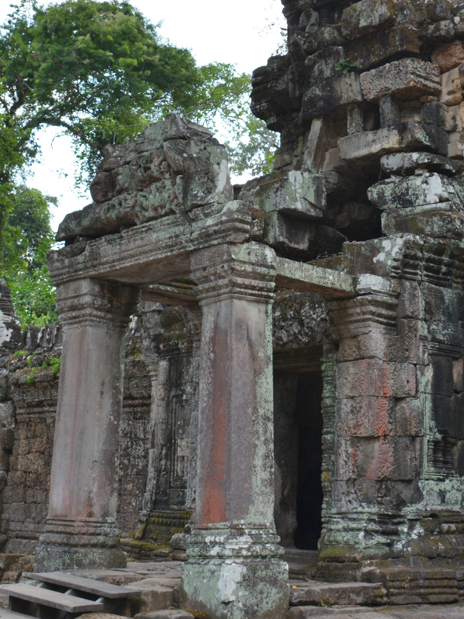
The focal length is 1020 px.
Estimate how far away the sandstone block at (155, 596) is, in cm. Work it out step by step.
Edges: (132, 585), (178, 599)
Real size ≈ 28.2 cm
Apparent size = √((178 − 132)² + (599 − 585)²) = 48 px
Depth = focal length × real size ÷ apparent size = 1020 × 28.2 ÷ 48 = 599.2 cm
